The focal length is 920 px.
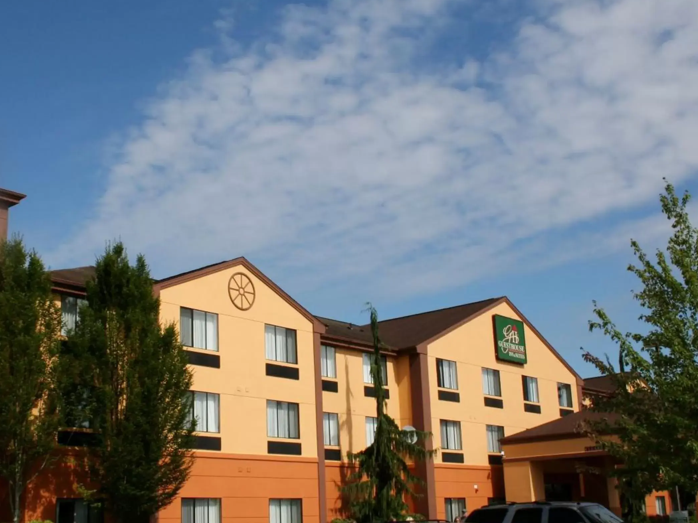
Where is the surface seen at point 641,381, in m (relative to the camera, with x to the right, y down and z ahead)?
(6.39, 2.64, 20.70)

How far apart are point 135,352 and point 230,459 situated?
21.1 ft

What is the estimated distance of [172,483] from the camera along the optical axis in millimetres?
27058

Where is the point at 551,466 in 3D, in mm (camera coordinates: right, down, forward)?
(9161, 9291, 42565)

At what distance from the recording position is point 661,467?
18.9 m

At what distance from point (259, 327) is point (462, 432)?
42.2 feet

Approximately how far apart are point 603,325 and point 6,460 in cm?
1571

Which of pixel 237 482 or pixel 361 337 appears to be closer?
pixel 237 482

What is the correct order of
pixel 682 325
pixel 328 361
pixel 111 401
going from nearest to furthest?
1. pixel 682 325
2. pixel 111 401
3. pixel 328 361

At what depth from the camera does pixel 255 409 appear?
33.1m

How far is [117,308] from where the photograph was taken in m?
27.8

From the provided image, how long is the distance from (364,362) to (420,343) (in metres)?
2.62

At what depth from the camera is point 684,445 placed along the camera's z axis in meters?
18.8

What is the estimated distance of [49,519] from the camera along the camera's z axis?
86.3ft

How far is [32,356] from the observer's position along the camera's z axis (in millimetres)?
24621

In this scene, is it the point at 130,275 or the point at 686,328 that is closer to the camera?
the point at 686,328

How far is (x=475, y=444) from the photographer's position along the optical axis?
42762mm

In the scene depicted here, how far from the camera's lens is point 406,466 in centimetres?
3660

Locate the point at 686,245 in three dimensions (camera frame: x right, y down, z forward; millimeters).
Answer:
(7148, -349, 20114)

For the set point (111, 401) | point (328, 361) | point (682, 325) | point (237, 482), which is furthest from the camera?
point (328, 361)

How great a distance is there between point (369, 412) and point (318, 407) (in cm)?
428

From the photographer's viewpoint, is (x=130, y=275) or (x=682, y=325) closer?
(x=682, y=325)

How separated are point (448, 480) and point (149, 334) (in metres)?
18.3
